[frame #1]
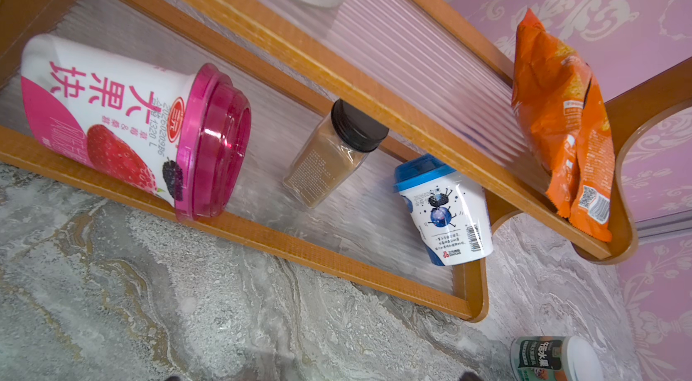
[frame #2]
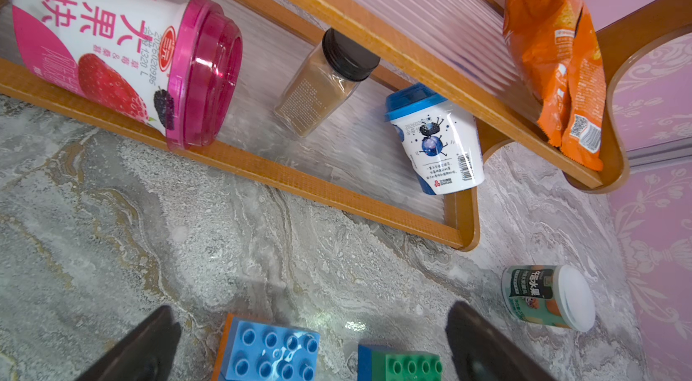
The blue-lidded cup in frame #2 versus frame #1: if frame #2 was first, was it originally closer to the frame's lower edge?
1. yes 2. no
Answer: 2.
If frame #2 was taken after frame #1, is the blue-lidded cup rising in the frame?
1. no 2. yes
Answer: 2.
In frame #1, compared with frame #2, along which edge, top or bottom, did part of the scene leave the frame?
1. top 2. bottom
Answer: 2.
